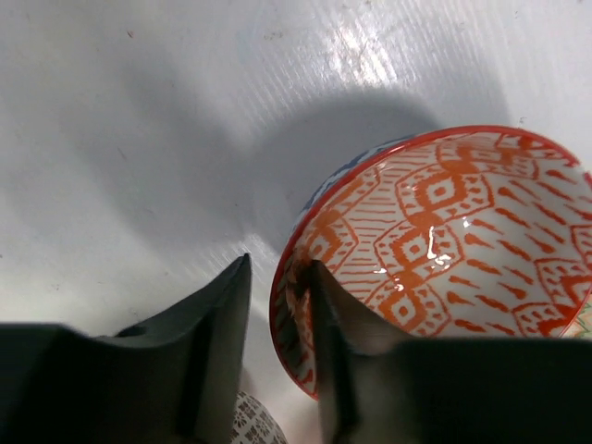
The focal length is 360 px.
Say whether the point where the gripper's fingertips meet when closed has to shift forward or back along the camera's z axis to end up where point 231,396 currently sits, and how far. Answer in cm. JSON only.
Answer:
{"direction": "back", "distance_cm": 4.6}

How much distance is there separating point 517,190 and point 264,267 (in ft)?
0.362

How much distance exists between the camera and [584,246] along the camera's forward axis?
12.6cm

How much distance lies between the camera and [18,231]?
0.485 feet

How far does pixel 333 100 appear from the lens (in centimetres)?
14.3

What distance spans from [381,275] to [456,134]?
0.088 m

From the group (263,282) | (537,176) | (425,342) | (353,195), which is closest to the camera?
(425,342)

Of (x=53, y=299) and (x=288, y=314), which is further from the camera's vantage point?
(x=53, y=299)

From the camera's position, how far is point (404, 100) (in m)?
0.147

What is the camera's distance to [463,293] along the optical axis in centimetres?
16.3

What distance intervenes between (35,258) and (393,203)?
15.6 cm

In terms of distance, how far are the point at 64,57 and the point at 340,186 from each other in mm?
106

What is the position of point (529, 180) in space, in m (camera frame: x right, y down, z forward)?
(0.082, -0.015, 0.125)

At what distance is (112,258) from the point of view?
0.160 metres

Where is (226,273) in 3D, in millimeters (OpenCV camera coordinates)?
(-23, 17, 124)

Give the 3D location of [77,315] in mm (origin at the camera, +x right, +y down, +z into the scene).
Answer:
(-103, 43, 170)

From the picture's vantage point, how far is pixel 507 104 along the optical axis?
154 mm

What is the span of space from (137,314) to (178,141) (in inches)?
3.48

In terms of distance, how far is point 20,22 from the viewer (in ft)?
0.386

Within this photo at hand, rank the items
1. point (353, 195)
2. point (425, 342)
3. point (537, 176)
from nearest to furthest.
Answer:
point (425, 342) → point (537, 176) → point (353, 195)

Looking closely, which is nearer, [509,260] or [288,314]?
[288,314]

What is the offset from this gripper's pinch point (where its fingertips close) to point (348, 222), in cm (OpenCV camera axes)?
(2.9, -1.8, 0.7)

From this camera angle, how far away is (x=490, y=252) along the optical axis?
15.5 centimetres

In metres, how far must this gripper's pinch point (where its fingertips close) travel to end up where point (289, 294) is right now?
0.025

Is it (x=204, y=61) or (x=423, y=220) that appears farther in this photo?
(x=423, y=220)

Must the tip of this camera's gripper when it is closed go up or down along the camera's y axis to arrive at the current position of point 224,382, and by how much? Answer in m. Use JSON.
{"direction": "down", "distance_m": 0.023}

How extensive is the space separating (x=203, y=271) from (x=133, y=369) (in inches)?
4.94
